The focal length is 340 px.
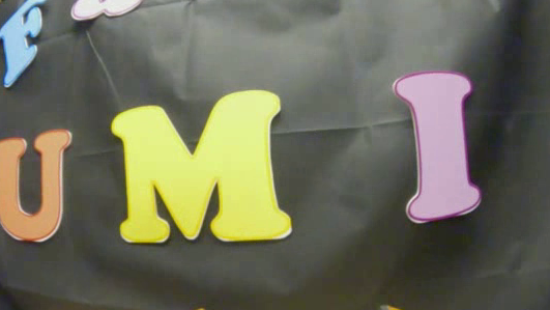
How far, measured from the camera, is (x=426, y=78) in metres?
0.566

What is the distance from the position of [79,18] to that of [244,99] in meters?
0.532

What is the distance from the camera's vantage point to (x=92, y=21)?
0.673m

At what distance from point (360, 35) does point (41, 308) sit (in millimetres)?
1033

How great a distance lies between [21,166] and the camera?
0.643 m

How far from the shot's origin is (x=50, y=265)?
0.603 metres

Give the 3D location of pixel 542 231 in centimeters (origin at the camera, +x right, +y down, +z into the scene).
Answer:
(55.9, 17.0, 51.4)

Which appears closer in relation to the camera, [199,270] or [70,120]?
[199,270]

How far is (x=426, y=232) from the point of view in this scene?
1.772 feet

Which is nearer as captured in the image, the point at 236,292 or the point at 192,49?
the point at 236,292

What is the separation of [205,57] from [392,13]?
39.3 centimetres

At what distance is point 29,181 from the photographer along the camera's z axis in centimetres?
63.5

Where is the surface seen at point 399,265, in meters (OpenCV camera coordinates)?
(0.226, 0.226, 0.542)

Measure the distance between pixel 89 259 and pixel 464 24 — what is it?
38.45 inches

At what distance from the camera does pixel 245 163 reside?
582 mm

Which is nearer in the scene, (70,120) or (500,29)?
(500,29)

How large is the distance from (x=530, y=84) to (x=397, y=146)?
1.182 feet

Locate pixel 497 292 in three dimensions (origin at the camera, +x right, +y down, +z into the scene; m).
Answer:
(0.471, 0.323, 0.531)

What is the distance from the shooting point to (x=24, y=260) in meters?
0.611

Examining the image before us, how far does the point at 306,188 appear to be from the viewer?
1.855ft

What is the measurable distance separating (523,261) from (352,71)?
1.885 ft
